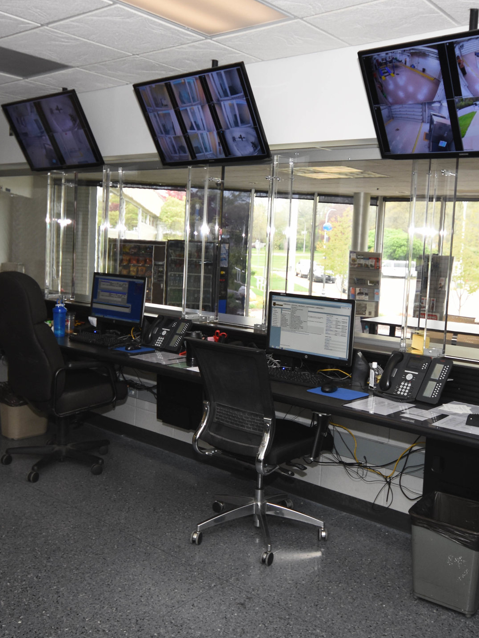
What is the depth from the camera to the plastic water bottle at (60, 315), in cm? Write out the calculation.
Edge pixels: (59, 294), (59, 337)
Actual size parallel to the image plane ≈ 33.8 cm
Size in the image = 337 - 294 = 43 px
Focal length ≈ 610 px
Depth = focal length × actual size / size in the image = 610 × 33.8 / 43 = 479.5 cm
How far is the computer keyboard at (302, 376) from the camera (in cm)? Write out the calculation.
Edge pixels: (268, 367), (329, 380)
Actual size parallel to the image plane ≈ 35.0 cm
Size in the image = √((329 - 268)² + (380 - 367)²) = 62 px
Depth = focal length × actual size / size in the image = 610 × 35.0 / 62 = 344.4 cm
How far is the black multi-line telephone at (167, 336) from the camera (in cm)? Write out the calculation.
Edge pixels: (143, 336), (184, 347)
Actual size parallel to the image plane ≈ 29.8 cm
Size in the image = √((184 - 143)² + (347 - 336)²) = 42 px
Depth = focal length × actual size / size in the image = 610 × 29.8 / 42 = 432.8 cm
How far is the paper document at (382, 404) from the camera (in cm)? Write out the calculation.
Edge pixels: (344, 405), (413, 405)
Actual size parallel to the image plane ≈ 34.1 cm
Size in the image = 413 - 344 = 69 px
Depth = focal length × actual size / size in the image = 610 × 34.1 / 69 = 301.5 cm
